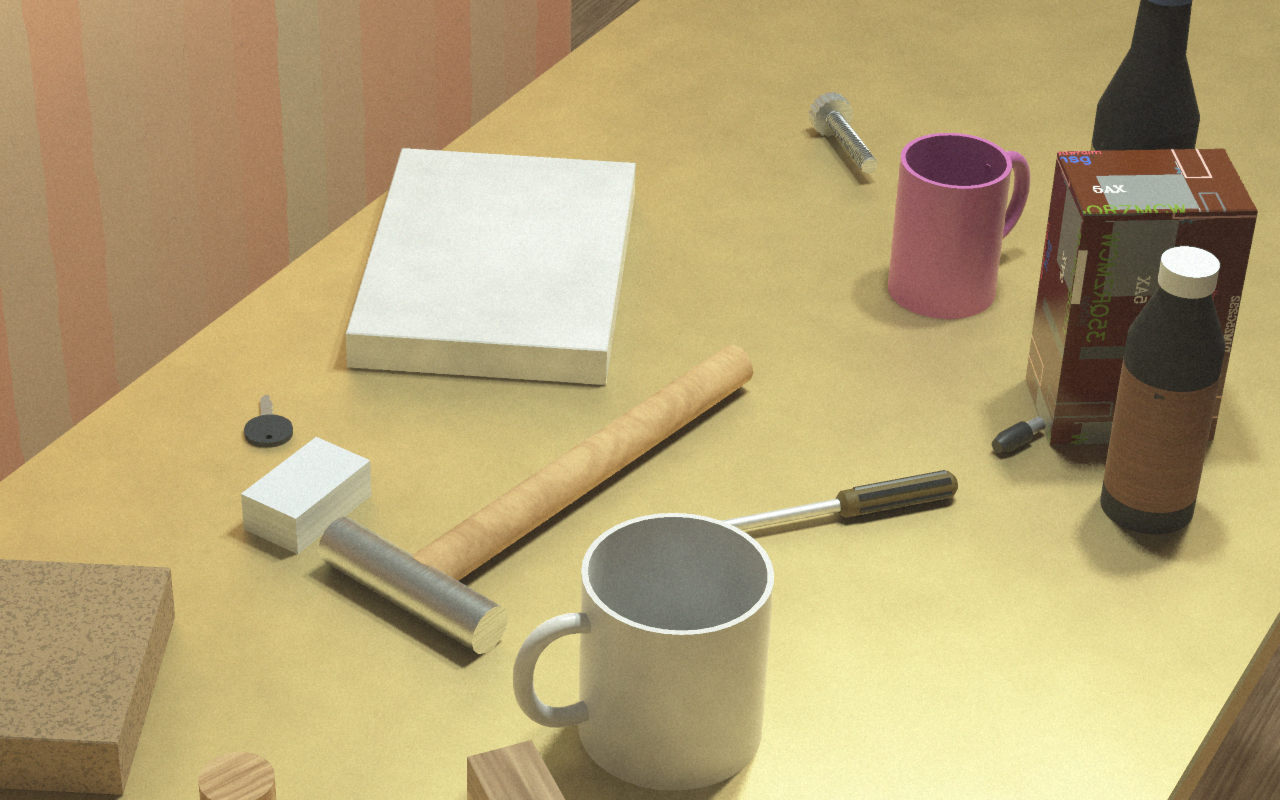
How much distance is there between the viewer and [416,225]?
1616mm

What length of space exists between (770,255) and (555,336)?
0.19 metres

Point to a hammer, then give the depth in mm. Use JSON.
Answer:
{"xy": [520, 510], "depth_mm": 1388}

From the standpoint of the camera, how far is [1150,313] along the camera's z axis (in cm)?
136.6

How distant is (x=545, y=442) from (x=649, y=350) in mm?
112

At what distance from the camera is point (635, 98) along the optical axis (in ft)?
5.94

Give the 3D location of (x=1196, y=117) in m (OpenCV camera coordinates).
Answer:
(0.324, -0.164, 1.516)

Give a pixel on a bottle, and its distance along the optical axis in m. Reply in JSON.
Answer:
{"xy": [1166, 399], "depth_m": 1.373}

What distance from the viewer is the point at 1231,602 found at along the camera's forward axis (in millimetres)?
1378

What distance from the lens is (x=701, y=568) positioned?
1281 millimetres

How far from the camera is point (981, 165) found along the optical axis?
1.60 m

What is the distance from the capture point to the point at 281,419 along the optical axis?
58.32 inches

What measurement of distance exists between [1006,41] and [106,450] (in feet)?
2.53

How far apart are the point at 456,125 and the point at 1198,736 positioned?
110.4 cm

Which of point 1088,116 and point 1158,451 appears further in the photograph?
point 1088,116

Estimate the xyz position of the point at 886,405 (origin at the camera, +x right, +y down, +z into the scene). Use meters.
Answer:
(0.143, 0.003, 1.516)

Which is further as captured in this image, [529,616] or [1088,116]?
[1088,116]

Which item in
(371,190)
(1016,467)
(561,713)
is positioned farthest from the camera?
(371,190)

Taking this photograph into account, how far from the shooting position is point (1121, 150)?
145.6 cm
